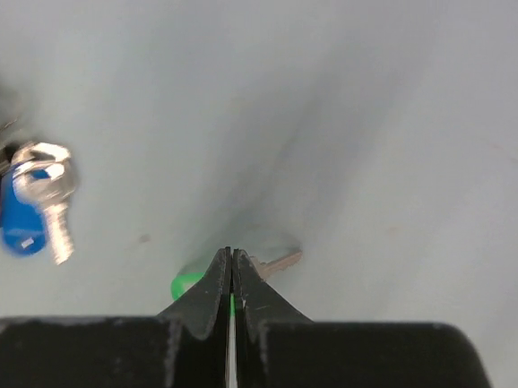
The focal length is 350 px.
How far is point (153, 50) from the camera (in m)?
0.177
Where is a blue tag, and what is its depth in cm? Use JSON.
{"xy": [22, 235], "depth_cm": 17.9}
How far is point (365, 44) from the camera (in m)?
0.181
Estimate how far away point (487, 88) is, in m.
0.185
